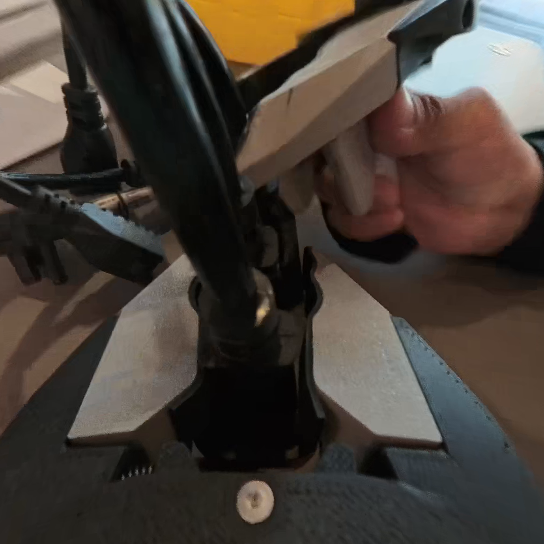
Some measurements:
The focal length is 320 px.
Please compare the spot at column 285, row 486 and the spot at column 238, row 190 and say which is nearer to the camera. The spot at column 285, row 486
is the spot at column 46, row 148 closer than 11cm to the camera No
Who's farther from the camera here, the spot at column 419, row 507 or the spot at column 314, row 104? The spot at column 314, row 104
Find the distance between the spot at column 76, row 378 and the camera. Approximately 7.1cm
